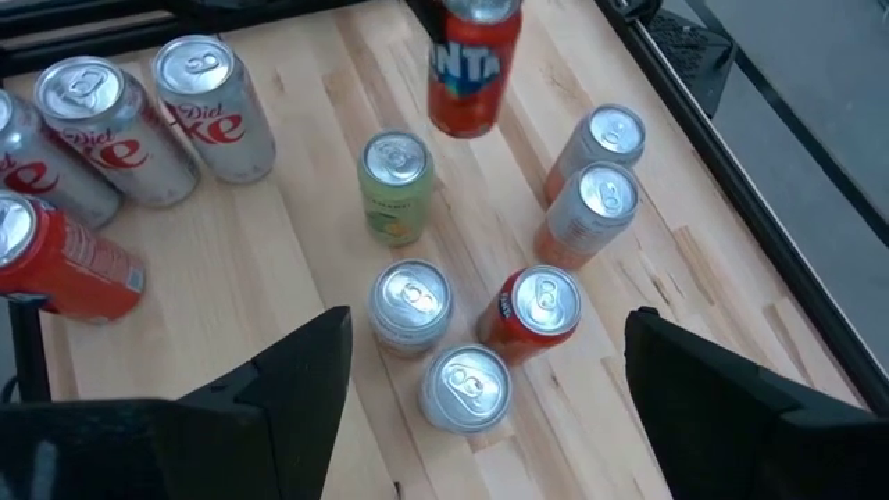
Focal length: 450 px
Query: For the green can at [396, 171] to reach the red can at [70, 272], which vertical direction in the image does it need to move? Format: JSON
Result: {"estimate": "down"}
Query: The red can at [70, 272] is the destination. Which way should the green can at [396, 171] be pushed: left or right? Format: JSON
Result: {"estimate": "left"}
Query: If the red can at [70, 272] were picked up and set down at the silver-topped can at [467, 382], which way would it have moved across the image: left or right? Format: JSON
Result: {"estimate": "right"}
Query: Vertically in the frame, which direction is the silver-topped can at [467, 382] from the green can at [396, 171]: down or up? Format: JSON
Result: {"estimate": "down"}
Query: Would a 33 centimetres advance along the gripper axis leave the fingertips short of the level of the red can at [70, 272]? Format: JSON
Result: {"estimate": false}
